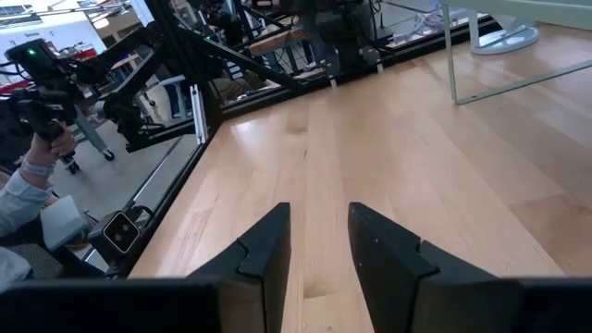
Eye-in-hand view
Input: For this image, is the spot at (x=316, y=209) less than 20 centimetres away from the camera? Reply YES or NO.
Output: NO
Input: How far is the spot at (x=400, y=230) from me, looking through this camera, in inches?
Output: I'd say 3 inches.
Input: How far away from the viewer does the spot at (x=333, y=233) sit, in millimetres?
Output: About 309 millimetres from the camera.
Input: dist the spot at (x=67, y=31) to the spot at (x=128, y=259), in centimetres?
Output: ~423 centimetres
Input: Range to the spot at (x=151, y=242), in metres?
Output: It's roughly 0.42 metres from the lens.
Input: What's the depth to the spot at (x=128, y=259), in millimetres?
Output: 387 millimetres.
